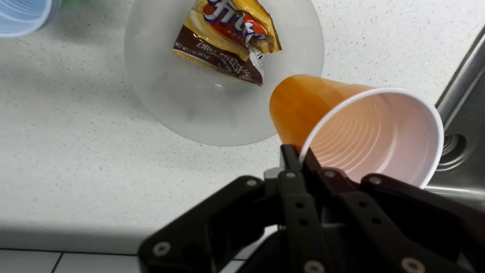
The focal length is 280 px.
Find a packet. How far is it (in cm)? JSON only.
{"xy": [228, 34], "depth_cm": 31.1}
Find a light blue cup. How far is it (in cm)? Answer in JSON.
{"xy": [25, 14], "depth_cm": 22.5}
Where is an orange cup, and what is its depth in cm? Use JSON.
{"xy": [369, 128], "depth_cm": 21.0}
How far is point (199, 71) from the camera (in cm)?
36.8
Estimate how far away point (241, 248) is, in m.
0.114
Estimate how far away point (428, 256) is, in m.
0.073
